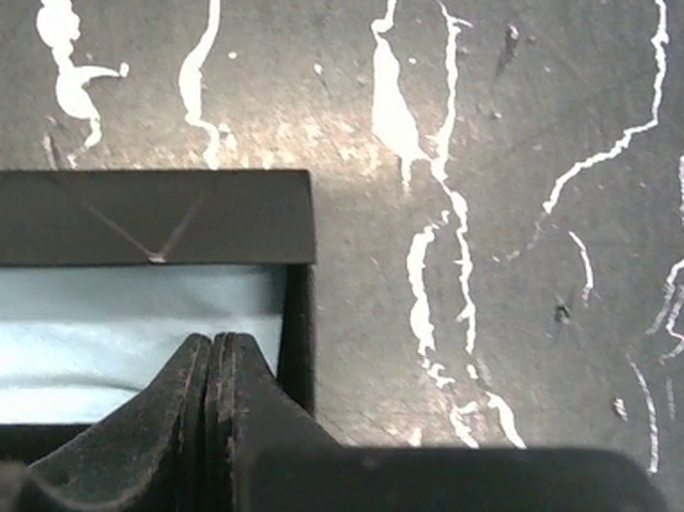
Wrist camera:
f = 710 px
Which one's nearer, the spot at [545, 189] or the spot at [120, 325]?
The spot at [120, 325]

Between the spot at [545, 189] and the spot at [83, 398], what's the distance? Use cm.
11.2 centimetres

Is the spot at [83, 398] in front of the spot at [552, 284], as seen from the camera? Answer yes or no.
Yes

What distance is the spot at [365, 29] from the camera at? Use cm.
15.7 centimetres

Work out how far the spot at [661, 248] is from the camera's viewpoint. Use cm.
17.1 centimetres

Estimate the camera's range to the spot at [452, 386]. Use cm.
16.3 centimetres

